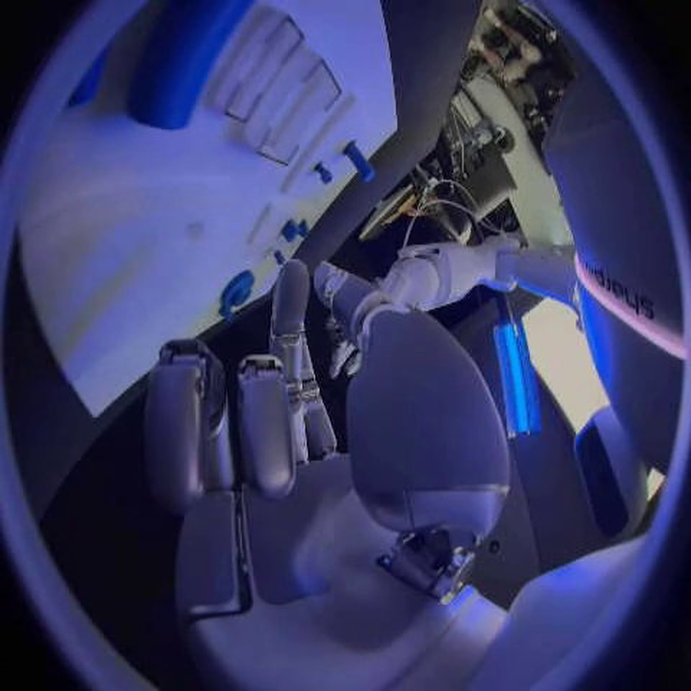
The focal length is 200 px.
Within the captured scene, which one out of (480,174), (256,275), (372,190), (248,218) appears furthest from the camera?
(480,174)

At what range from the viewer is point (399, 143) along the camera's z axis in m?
0.29

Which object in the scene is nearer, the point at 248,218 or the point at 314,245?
the point at 248,218

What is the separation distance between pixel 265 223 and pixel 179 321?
145mm

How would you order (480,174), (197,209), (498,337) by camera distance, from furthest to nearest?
(480,174), (498,337), (197,209)

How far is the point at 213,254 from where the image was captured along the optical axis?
0.17m

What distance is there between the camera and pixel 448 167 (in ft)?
1.77

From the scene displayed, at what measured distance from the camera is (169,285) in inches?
5.36

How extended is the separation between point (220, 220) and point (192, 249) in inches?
1.33

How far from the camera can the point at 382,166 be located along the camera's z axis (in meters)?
0.34

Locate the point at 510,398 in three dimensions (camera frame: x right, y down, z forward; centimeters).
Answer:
(63.8, 16.1, 55.7)

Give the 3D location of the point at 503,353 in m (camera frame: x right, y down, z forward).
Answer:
(0.639, 0.027, 0.608)

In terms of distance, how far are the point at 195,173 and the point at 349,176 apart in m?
0.26

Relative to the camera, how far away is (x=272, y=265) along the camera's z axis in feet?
1.08

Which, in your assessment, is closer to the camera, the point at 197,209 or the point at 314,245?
the point at 197,209

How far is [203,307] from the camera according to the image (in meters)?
0.23

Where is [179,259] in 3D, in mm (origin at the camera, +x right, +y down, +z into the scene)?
(-142, -60, 128)

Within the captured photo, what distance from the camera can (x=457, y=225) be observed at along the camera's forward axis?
3.970ft

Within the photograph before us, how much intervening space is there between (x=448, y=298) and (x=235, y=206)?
1.238 ft

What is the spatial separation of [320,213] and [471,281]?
1.116 ft

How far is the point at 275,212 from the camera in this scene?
20.6 centimetres

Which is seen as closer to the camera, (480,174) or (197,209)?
(197,209)

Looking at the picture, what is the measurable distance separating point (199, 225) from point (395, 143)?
1.154 feet
